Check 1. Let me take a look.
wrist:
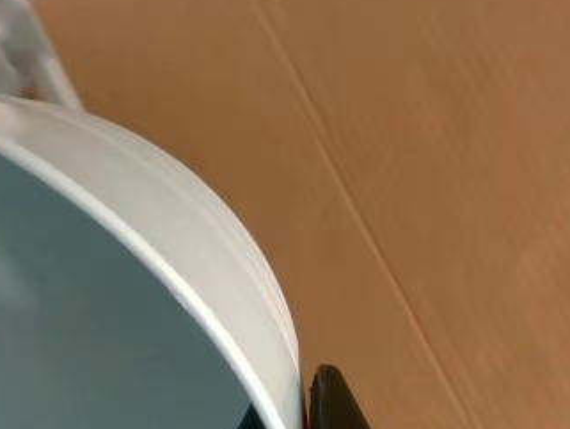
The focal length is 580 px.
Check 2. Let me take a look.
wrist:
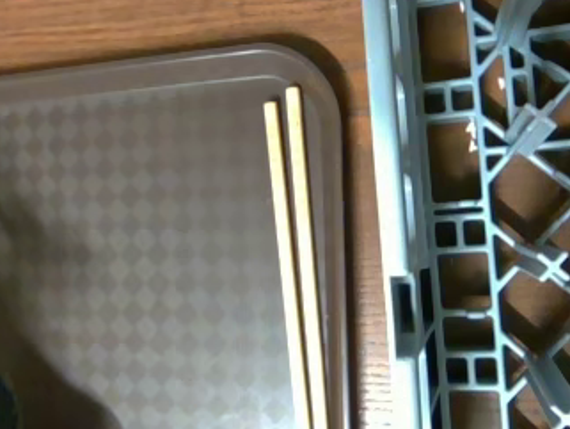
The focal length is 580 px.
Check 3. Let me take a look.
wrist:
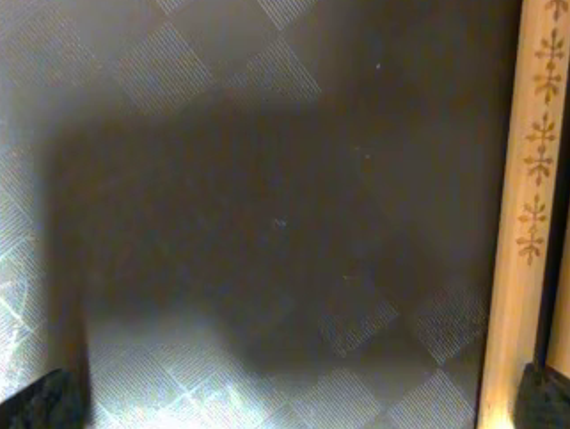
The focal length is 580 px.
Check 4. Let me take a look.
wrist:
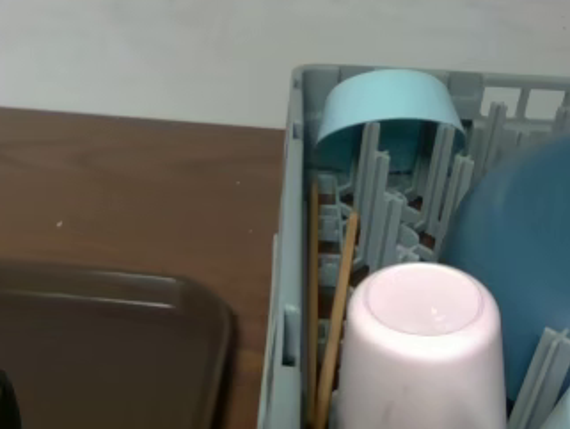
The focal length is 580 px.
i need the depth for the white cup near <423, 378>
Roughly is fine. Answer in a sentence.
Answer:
The white cup near <423, 378> sits about 199 mm away.
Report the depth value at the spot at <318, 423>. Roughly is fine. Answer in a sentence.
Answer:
It's about 277 mm away.
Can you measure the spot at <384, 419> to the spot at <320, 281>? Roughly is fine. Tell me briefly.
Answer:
176 mm
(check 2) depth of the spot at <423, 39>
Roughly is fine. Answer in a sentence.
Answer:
I'd estimate 301 mm.
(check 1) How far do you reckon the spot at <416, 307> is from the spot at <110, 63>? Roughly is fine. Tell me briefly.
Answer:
240 mm
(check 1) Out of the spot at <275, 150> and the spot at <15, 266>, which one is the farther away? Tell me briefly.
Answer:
the spot at <275, 150>
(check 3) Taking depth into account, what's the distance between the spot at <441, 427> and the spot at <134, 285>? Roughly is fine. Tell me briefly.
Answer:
Around 61 mm.
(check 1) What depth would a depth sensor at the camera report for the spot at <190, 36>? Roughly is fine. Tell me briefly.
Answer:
Close to 349 mm.
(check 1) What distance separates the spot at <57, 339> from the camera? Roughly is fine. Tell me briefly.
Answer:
126 mm, roughly.
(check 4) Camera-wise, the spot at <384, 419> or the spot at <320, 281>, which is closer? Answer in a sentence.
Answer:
Pretty sure it's the spot at <384, 419>.
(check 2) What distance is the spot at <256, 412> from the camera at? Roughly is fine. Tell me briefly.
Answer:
Close to 326 mm.
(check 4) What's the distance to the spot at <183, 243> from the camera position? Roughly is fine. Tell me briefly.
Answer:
Maybe 428 mm.
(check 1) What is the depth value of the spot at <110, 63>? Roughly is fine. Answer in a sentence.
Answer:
I'd say 366 mm.
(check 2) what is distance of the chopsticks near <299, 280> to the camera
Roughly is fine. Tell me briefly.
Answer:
Somewhere near 316 mm.
